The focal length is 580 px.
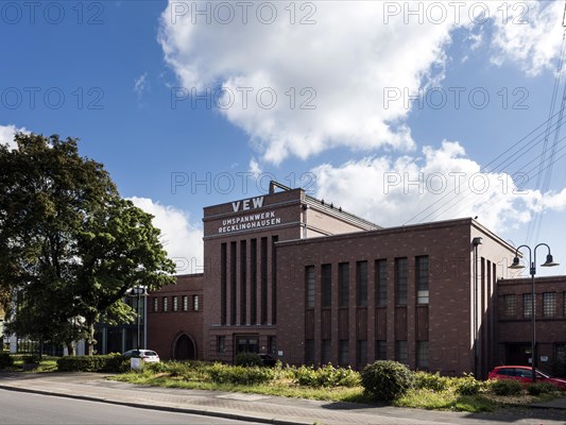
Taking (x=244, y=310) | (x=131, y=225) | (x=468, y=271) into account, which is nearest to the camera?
(x=468, y=271)

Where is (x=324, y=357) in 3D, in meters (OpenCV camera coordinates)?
(2.84, 9.95, 39.73)

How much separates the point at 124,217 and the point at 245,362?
14.6 m

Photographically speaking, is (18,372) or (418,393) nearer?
(418,393)

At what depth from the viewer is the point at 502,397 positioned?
2141 centimetres

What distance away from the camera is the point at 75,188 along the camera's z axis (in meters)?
39.4

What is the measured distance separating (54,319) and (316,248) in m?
18.5

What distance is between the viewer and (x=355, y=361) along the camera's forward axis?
37818 mm

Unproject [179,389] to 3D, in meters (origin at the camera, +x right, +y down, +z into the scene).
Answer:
(-4.73, 8.12, 26.48)

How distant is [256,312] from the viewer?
4807 cm

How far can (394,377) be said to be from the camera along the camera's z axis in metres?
20.8

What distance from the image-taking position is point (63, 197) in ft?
128

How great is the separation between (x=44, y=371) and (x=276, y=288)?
1736 cm

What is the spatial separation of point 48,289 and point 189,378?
13606 millimetres

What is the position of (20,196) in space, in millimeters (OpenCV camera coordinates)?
(-17068, -1067, 37393)

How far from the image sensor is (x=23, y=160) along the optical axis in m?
37.2

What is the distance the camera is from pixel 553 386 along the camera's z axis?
23.9 metres

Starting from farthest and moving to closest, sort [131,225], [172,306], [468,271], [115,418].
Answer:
[172,306]
[131,225]
[468,271]
[115,418]

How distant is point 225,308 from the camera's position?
50778mm

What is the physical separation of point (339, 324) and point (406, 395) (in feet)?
59.7

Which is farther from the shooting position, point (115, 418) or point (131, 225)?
point (131, 225)

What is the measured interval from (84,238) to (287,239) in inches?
619

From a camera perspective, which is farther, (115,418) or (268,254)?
(268,254)
